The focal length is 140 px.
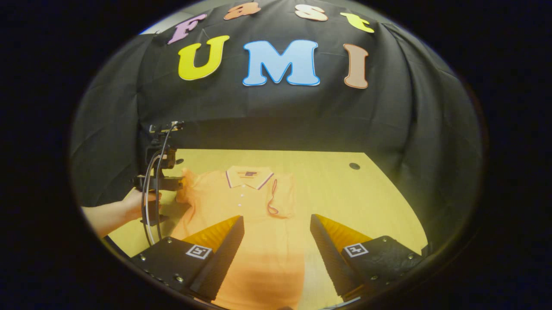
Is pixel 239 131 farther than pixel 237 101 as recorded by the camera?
Yes

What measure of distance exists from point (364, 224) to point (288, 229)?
0.211m

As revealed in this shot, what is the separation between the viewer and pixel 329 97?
53.2 cm

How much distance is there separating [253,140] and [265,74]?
35.7 cm

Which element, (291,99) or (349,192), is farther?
(291,99)

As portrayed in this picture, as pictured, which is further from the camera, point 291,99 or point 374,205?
point 291,99

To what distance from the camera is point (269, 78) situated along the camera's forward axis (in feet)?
1.666

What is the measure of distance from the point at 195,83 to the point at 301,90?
53.0 cm

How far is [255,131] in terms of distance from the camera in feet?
2.060

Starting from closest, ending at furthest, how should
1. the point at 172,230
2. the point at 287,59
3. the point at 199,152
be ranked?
the point at 172,230 < the point at 287,59 < the point at 199,152

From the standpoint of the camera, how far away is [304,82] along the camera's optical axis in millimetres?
507

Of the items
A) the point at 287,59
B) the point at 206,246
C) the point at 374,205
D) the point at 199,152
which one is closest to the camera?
the point at 206,246

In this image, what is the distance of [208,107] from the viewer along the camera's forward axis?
0.573 m

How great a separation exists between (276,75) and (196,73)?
1.374 ft

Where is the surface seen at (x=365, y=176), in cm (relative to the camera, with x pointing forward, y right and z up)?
(46.2, 35.6, -8.2)

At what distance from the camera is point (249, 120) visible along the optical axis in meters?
0.603

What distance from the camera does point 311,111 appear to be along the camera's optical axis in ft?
1.873

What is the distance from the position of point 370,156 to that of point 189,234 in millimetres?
903

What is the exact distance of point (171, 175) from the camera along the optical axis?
45.4cm

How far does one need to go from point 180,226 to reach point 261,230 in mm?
220

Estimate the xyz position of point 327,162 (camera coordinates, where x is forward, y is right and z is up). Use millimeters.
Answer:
(569, 221, -17)

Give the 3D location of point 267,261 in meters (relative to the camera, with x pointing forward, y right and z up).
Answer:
(0.210, -0.020, -0.243)

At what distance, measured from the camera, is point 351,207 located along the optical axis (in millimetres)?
340
